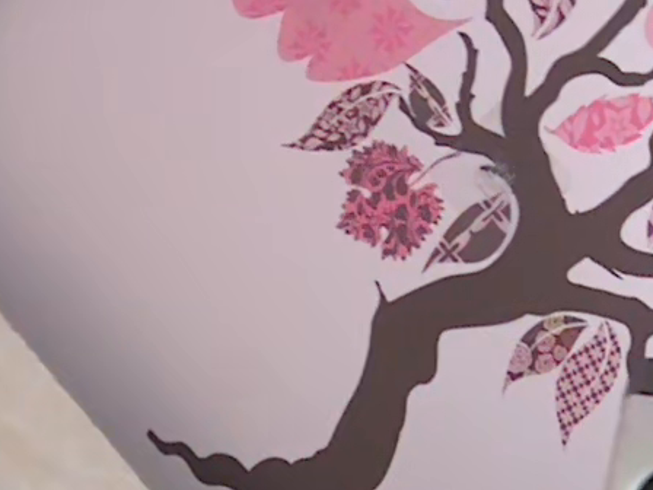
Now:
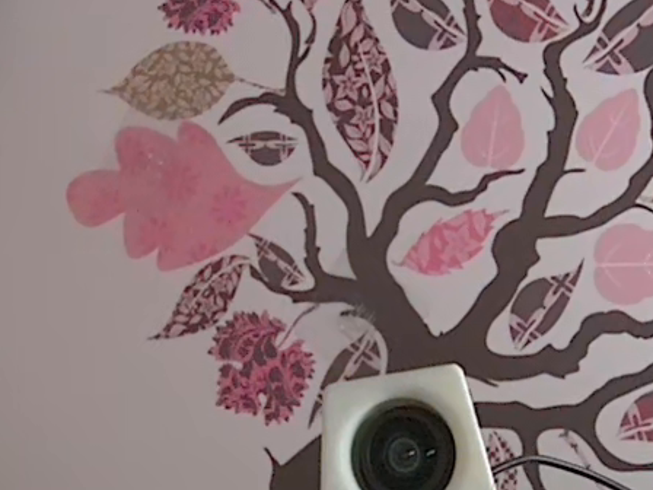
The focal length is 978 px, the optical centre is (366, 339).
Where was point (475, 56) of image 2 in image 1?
out of view
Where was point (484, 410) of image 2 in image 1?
[604, 304]
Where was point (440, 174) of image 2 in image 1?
[616, 49]
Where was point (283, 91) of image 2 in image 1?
out of view
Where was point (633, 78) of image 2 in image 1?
out of view
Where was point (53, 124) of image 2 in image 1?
out of view
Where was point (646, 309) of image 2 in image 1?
out of view
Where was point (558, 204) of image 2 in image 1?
out of view
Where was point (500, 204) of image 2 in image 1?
out of view
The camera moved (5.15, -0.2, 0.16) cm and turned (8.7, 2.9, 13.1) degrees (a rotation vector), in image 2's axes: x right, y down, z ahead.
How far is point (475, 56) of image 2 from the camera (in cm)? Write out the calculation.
Match in image 1: out of view, so can't triangulate
Depth ≈ 72.6 cm
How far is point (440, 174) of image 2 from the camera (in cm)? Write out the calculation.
Match in image 1: (616, 49)
Lens distortion: small, but non-square pixels can throw off triangulation
Depth ≈ 73.2 cm
